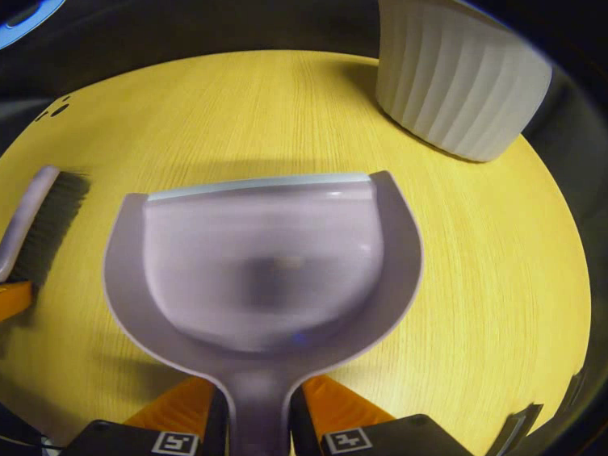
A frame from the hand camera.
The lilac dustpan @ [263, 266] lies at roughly 6.2 inches from the camera.
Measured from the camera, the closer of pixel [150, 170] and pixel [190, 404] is pixel [190, 404].
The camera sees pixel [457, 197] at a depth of 8.6 inches.
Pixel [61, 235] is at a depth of 6.5 inches.
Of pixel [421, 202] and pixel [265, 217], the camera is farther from pixel [421, 202].
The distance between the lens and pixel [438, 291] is 6.7 inches.
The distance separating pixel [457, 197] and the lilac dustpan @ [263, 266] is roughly 7.7 inches.
